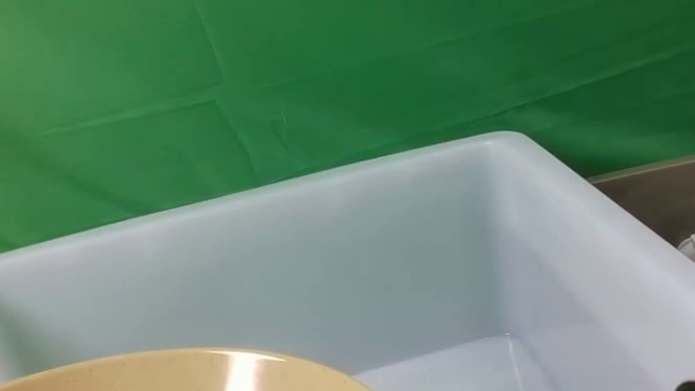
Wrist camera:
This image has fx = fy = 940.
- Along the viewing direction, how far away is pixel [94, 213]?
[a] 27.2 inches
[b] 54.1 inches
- a
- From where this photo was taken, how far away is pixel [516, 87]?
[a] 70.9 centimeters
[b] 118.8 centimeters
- a
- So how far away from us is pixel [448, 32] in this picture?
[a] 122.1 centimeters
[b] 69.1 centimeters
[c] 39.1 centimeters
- b
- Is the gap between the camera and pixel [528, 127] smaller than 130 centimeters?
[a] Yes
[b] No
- a
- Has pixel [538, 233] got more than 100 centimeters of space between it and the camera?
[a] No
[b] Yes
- a
